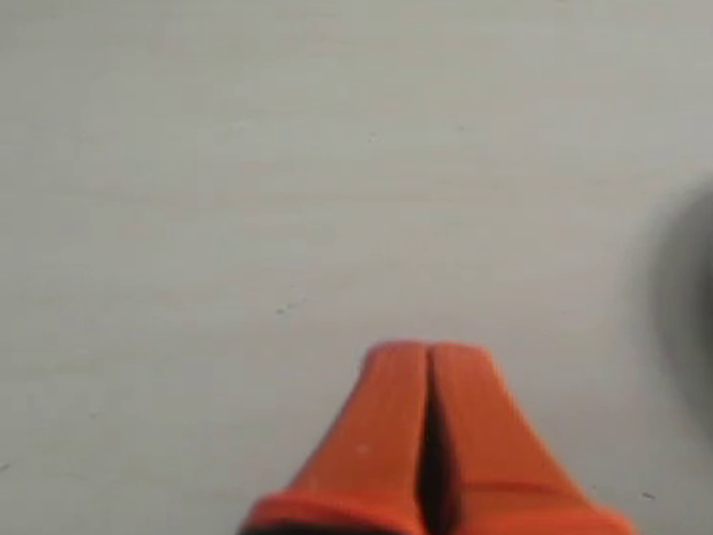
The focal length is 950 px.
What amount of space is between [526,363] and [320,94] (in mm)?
208

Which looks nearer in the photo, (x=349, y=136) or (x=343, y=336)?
(x=343, y=336)

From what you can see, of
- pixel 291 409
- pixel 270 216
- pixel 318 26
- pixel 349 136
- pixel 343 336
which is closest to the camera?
pixel 291 409

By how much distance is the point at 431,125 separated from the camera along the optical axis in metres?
0.47

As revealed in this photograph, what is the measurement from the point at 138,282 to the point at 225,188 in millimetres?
67

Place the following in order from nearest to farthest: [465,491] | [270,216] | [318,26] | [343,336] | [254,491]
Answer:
[465,491] → [254,491] → [343,336] → [270,216] → [318,26]

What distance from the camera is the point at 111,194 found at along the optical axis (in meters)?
0.43

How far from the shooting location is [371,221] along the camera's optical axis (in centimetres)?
41.6

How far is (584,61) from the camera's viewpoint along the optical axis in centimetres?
52.3

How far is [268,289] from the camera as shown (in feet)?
1.26

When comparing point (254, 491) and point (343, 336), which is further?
point (343, 336)

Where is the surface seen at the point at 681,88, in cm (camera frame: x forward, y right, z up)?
(50.2, 17.6, 9.7)

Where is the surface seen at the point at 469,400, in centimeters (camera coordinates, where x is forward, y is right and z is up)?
(10.1, 1.2, -1.4)

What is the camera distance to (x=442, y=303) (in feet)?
1.24

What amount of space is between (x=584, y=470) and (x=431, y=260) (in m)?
0.11

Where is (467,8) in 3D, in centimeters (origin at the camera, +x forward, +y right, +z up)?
(57.3, 6.8, 15.9)

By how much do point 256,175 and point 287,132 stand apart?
0.126 ft

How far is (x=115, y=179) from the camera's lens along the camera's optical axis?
1.448 ft

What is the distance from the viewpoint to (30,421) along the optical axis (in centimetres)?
33.8

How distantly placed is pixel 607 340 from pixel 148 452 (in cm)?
16.9

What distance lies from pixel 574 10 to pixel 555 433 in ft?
1.09

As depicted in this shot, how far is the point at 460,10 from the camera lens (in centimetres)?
57.1

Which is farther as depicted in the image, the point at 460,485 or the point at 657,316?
the point at 657,316
